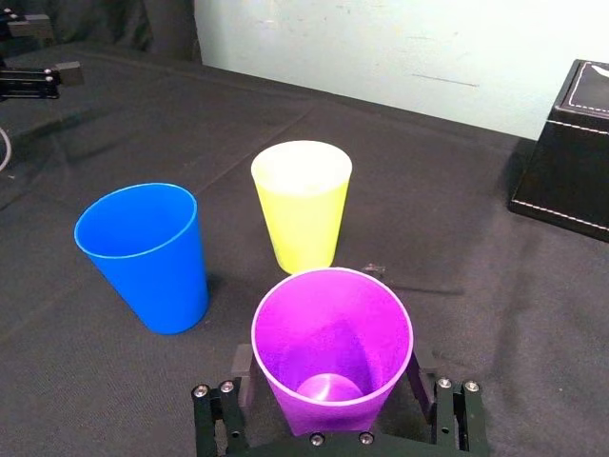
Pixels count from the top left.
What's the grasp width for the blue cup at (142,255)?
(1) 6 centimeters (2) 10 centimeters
(1) 6 centimeters
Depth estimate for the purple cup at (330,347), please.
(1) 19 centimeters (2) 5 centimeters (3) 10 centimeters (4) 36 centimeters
(1) 19 centimeters
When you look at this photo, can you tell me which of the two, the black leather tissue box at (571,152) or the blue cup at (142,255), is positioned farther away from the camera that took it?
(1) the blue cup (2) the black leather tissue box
(2) the black leather tissue box
